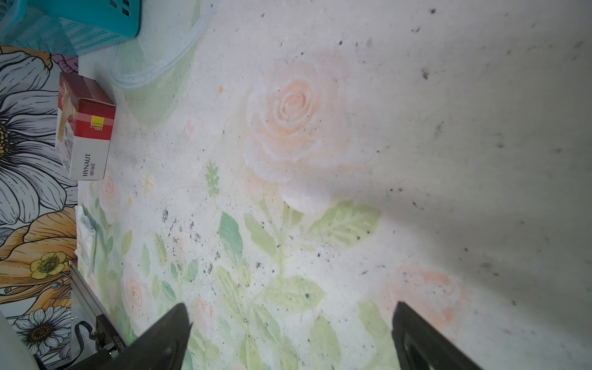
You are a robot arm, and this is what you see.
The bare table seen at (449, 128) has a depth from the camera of 0.112 m.
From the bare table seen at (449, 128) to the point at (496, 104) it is 0.020 m.
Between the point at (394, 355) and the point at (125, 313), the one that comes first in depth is the point at (394, 355).
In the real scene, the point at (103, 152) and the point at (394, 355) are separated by 0.473 m, point to point.
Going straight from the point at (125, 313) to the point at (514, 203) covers 0.507 m.
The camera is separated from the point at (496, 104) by 0.102 m.
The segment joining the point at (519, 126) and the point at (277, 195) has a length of 0.145 m.
